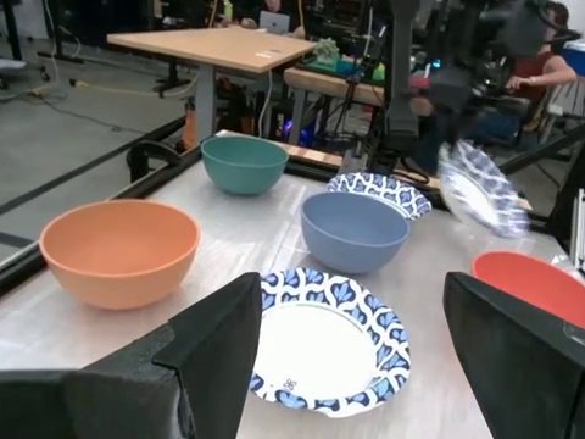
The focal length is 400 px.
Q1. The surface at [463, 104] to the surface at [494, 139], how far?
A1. 2.502 meters

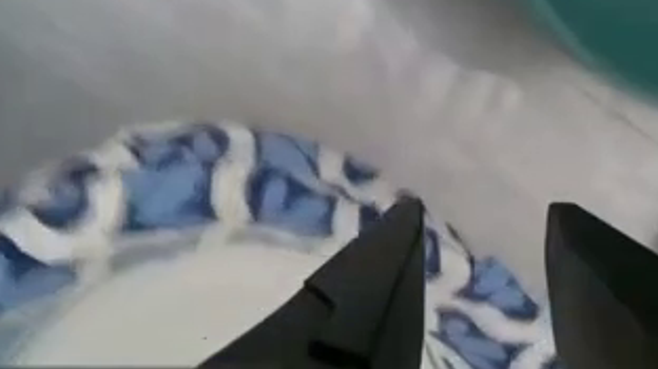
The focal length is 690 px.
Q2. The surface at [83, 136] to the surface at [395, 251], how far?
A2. 0.145 meters

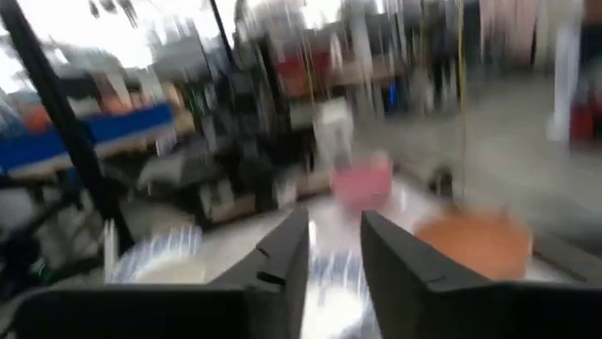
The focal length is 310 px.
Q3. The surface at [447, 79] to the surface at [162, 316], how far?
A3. 4.516 meters

